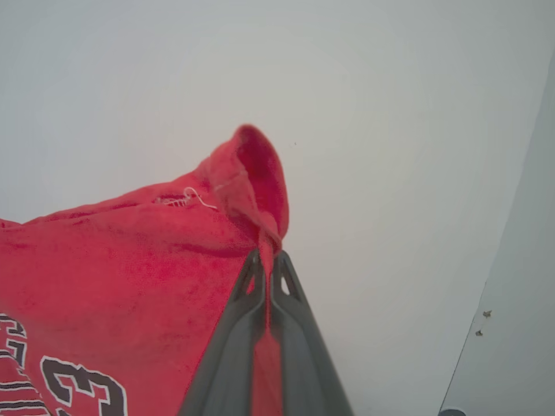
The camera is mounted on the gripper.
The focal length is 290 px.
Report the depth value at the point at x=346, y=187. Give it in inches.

Depth: 12.0 in.

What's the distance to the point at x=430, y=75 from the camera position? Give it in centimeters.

I'd estimate 31.3 cm.

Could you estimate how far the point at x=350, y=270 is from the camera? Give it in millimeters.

Roughly 344 mm from the viewpoint.

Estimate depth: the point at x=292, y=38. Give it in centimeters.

Around 30.6 cm.

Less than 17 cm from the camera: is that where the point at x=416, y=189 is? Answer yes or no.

no

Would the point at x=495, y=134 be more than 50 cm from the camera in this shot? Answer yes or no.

no

